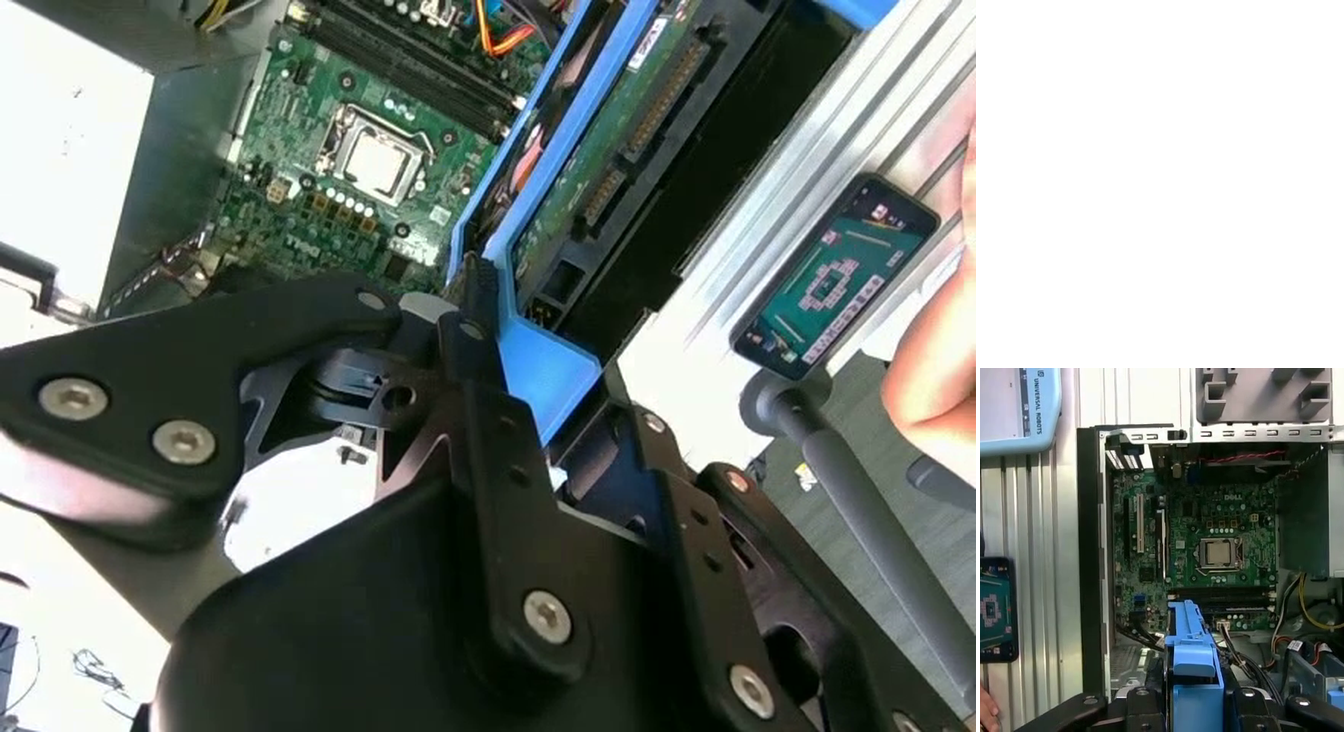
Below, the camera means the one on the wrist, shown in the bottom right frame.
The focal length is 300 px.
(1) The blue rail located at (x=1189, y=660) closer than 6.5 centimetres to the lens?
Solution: no
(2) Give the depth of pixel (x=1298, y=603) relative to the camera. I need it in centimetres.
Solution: I'd estimate 42.7 centimetres.
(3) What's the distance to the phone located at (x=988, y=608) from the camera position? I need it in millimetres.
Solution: Its depth is about 467 millimetres.
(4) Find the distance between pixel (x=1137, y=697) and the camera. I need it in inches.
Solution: Approximately 4.1 inches.
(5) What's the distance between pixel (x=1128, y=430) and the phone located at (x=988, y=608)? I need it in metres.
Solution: Somewhere around 0.356 metres.
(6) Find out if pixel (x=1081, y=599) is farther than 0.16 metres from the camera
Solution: yes
